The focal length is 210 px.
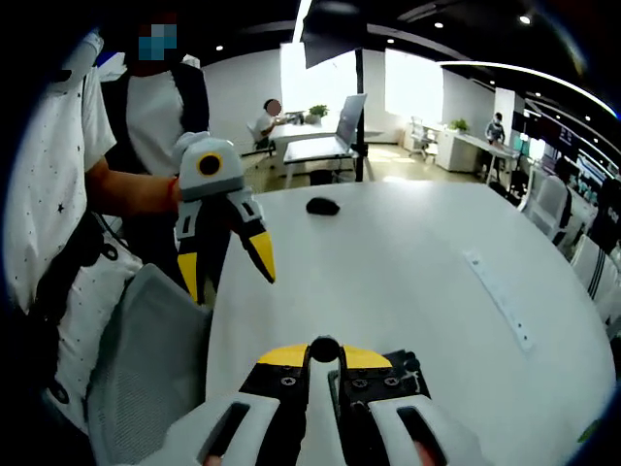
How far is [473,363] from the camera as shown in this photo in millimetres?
235

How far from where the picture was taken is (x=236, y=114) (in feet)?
10.689

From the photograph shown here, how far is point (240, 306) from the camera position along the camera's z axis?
357 mm

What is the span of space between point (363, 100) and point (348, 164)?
6.899ft

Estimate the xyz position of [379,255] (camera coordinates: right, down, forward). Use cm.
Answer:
(13.5, 1.7, 44.8)

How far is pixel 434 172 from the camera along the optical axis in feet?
9.993

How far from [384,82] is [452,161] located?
2304 millimetres

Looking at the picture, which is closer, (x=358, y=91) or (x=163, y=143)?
(x=163, y=143)

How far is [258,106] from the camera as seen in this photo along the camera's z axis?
10.629ft

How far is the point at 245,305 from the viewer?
35.9 centimetres

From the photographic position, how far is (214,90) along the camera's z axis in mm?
2840

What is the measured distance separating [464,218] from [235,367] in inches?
29.02

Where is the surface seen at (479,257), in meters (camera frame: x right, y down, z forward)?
(0.422, 0.025, 0.424)

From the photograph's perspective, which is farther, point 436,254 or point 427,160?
point 427,160

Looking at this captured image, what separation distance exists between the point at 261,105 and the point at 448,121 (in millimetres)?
4503

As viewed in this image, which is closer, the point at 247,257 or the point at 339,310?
the point at 339,310

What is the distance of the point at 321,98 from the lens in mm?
3296
